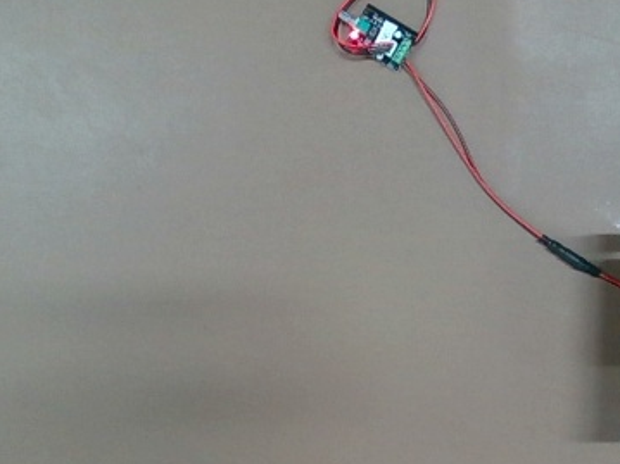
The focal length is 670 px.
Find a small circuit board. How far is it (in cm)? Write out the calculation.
Pixel: (375, 25)
Opposite edges: (356, 20), (407, 53)
Size in pixels = √((407 − 356)² + (53 − 20)²) = 61 px
Physical size ≈ 5.0 cm
Depth = focal length × physical size ÷ size in pixels = 670 × 5.0 ÷ 61 = 54.9 cm
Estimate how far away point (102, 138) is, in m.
0.589
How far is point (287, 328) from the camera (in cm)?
60.8
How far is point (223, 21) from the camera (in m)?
0.566
